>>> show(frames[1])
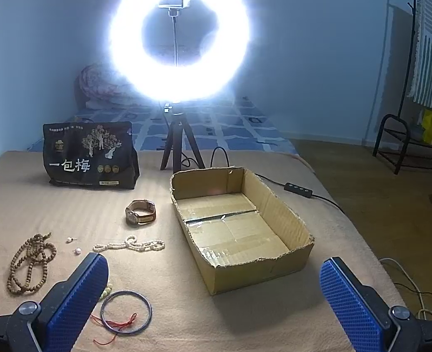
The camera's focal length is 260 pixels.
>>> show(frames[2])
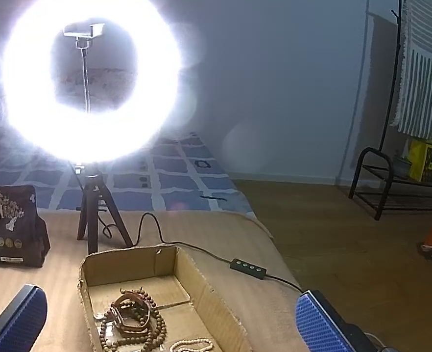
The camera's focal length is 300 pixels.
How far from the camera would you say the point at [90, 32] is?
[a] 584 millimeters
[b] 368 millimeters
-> [b]
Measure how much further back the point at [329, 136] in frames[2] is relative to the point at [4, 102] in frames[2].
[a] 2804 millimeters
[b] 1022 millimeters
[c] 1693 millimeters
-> [b]
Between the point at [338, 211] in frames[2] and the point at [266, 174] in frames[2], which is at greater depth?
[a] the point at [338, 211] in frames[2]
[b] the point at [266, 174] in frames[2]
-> [b]
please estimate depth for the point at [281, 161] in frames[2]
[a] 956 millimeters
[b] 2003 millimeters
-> [b]
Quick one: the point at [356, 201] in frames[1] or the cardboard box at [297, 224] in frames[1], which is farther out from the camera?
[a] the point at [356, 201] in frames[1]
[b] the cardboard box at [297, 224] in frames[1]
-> [a]
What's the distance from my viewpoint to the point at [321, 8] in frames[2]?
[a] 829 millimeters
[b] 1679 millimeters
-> [b]
